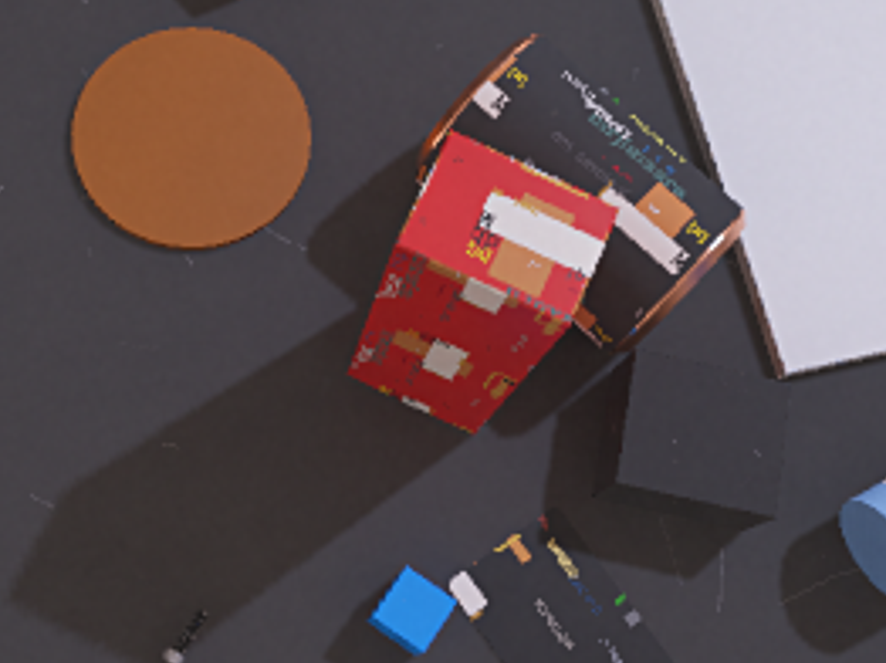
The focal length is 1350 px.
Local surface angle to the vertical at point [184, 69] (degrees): 90
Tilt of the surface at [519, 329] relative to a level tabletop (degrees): 90
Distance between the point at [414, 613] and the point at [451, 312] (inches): 5
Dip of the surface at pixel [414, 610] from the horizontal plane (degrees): 0
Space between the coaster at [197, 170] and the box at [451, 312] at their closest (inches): 2
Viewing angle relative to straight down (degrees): 19
